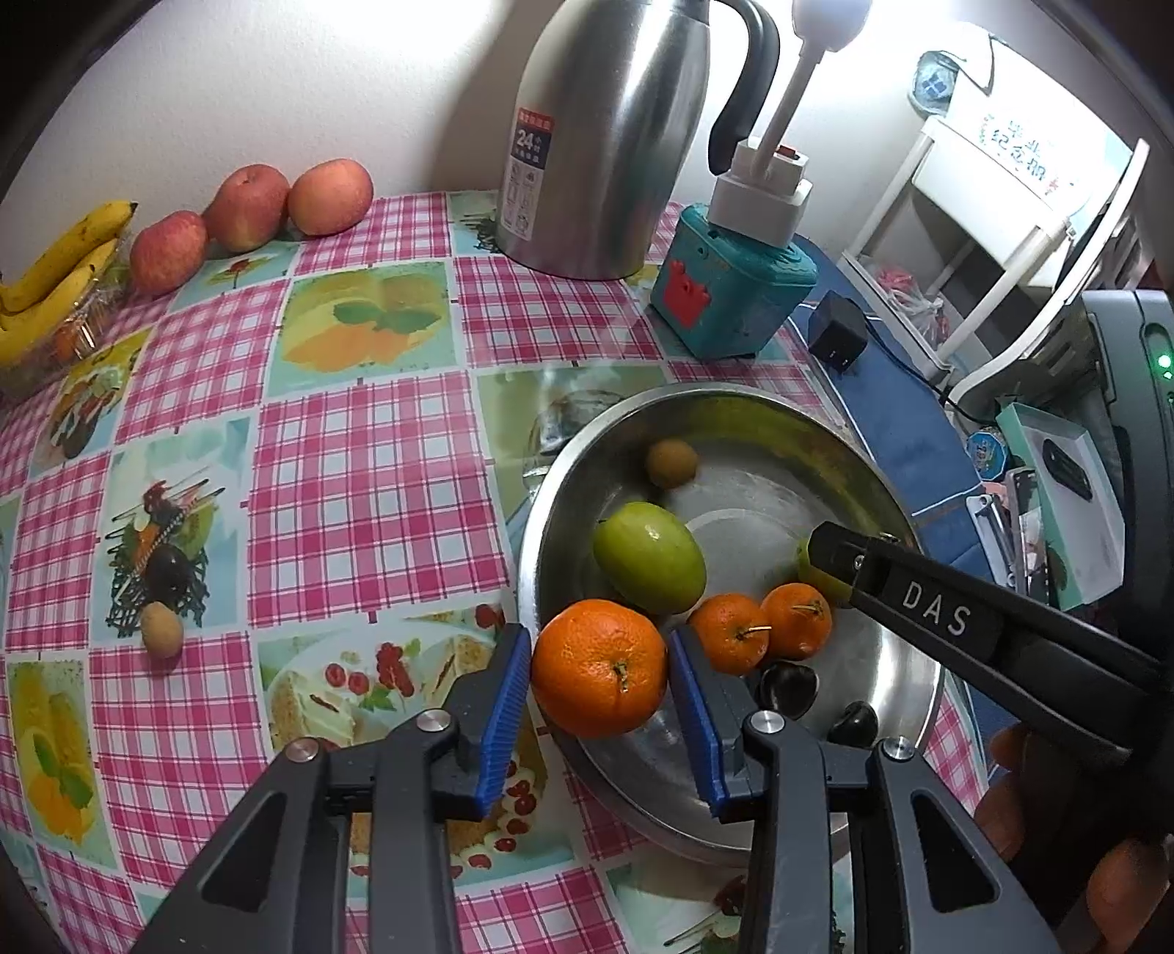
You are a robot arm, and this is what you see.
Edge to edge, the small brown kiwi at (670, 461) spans 27 millimeters.
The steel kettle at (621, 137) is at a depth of 204 millimeters.
